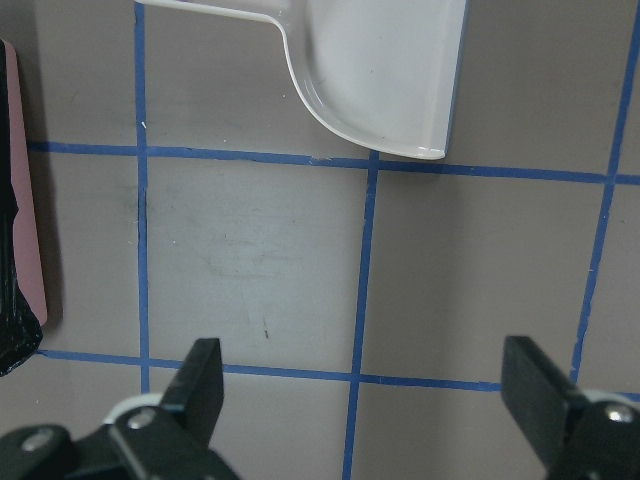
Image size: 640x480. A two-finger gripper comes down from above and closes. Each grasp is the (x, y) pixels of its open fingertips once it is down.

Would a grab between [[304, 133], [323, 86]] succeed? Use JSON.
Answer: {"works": false, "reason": "slips"}

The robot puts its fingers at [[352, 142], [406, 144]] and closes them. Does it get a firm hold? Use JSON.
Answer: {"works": false, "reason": "too_narrow"}

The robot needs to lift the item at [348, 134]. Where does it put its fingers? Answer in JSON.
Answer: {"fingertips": [[366, 159], [378, 124]]}

